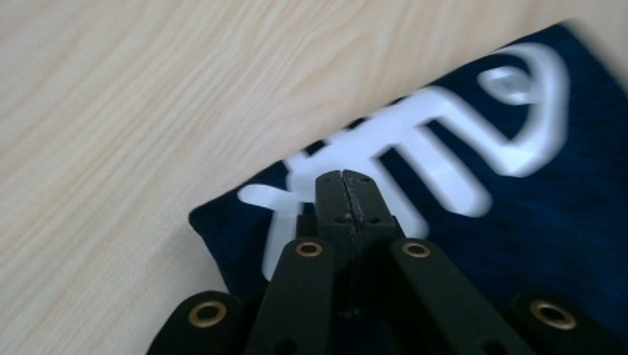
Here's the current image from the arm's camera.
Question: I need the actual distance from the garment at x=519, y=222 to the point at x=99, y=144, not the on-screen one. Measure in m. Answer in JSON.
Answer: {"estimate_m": 0.187}

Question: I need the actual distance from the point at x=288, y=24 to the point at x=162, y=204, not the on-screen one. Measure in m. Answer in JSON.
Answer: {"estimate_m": 0.128}

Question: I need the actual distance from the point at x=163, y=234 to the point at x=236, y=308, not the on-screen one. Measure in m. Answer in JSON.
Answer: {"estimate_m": 0.099}

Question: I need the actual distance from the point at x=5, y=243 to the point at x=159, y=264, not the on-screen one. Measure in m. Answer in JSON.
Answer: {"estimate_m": 0.063}

